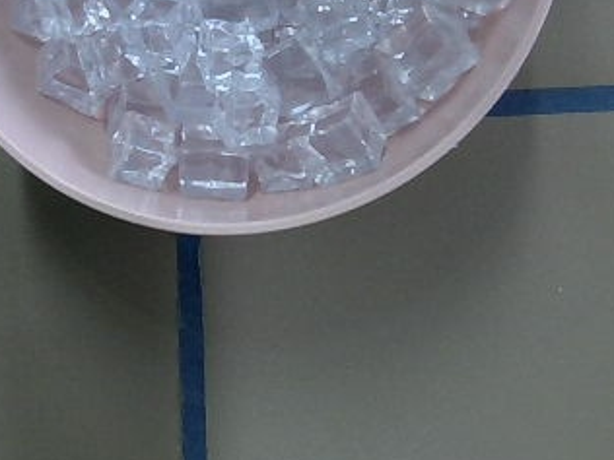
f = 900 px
**Question:** Does the camera see the point at (x=597, y=115) at a greater distance than the point at (x=111, y=66)? (Y/N)
**Answer:** Y.

**Question:** Does the camera see the point at (x=98, y=455) at a greater distance than the point at (x=401, y=88)? (Y/N)
**Answer:** Y.

**Question:** Does the camera see the point at (x=168, y=208) at a greater distance than the point at (x=541, y=113)? (Y/N)
**Answer:** N.

**Question:** Along the viewing direction, how far away is the point at (x=131, y=208)?
**Answer:** 28.0 cm or so.

**Question:** how far apart the point at (x=597, y=115) and the point at (x=111, y=66)
**Answer:** Around 19.1 cm, point to point.

